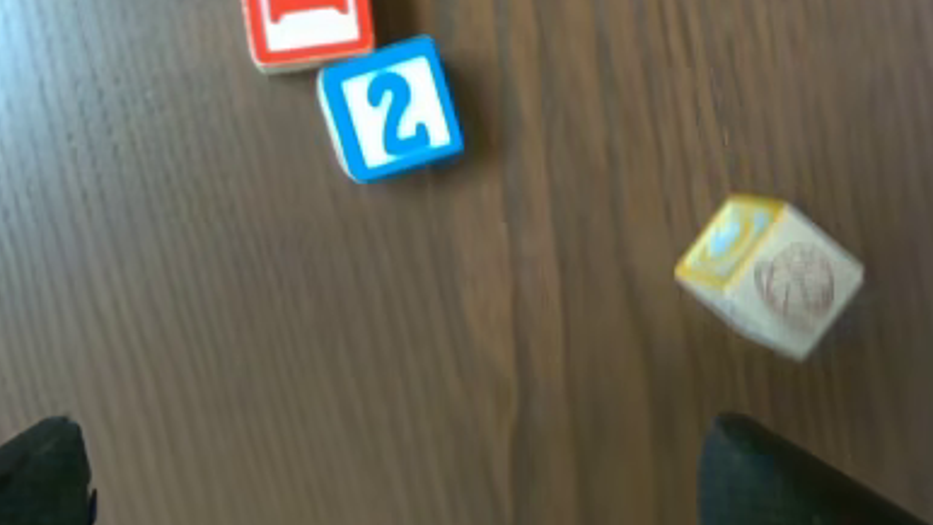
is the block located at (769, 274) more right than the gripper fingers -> Yes
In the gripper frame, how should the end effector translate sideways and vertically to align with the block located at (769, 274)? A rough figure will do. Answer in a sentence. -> Aligning the claw with the block located at (769, 274) in the tool frame takes 10cm right and 4cm down.
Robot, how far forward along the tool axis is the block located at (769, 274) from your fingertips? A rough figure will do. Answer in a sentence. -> The block located at (769, 274) lies ahead of the gripper tips, along the gripper axis, by 11cm.
